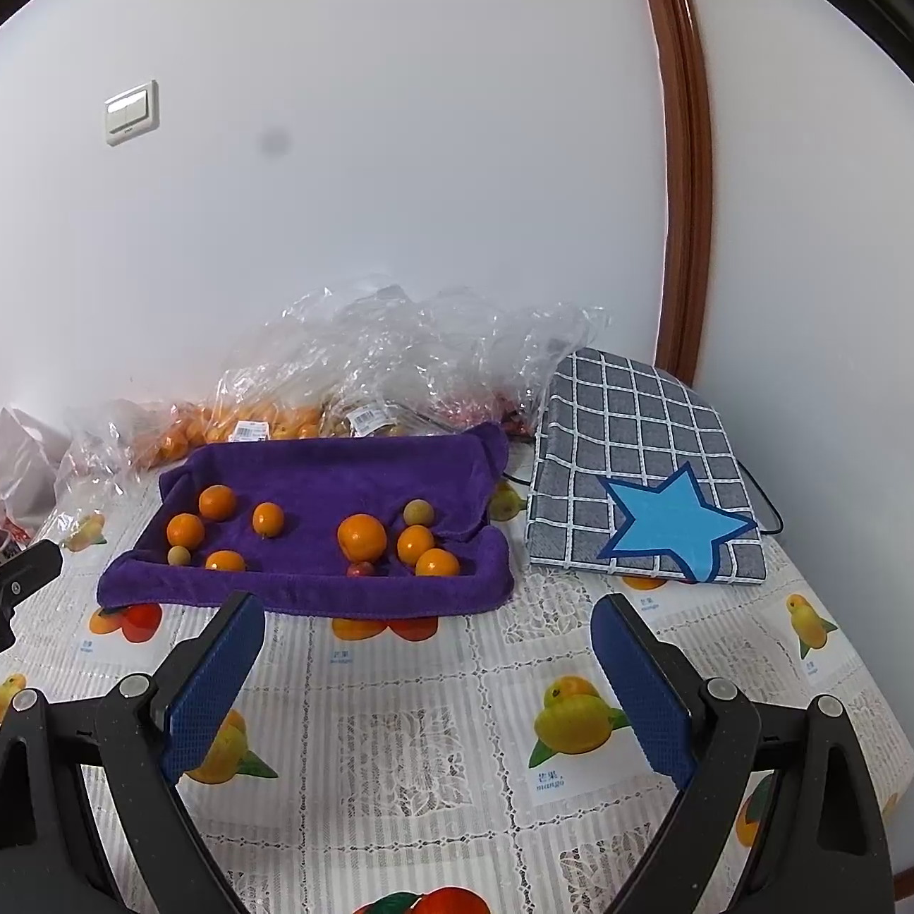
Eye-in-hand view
Between the large orange at <362, 539> and the purple towel at <319, 482>, which one has the shorter length in reality?
Answer: the large orange
Find the smaller orange at <186, 530> in the image. Is the blue star at <668, 518> to the right or left of it?
Answer: right
Compared with the large orange at <362, 539>, is the blue star at <668, 518> further right or left in the photo?
Answer: right
which way does the blue star at <668, 518> need to move to get to the purple towel at <319, 482>? left or right?
Answer: left
